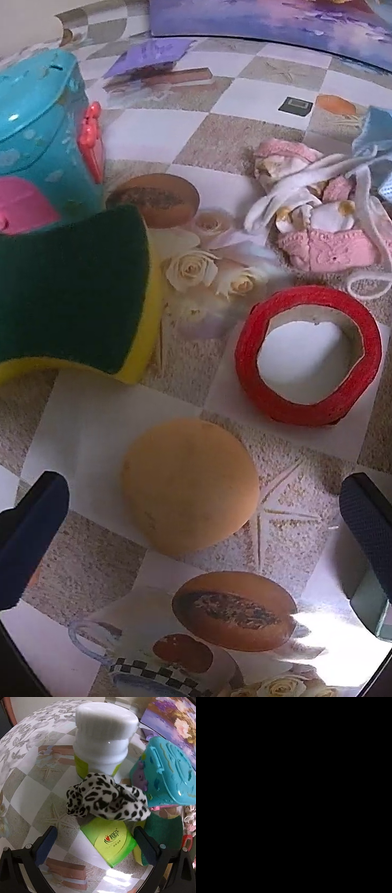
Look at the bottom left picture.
### Need depth of the white-capped bottle at (x=104, y=740) from the camera. I need it in inches.
2.4

### Report the depth value at the spot at (x=54, y=861). I need it in inches.
3.7

### Checking: how far is the spot at (x=118, y=847) from my camera right now? I need it in inches.
3.6

### how far between the spot at (x=99, y=762) and the spot at (x=147, y=737)
I need it in inches.
7.7

### distance from camera to the spot at (x=147, y=737)? I need it in inches.
6.9

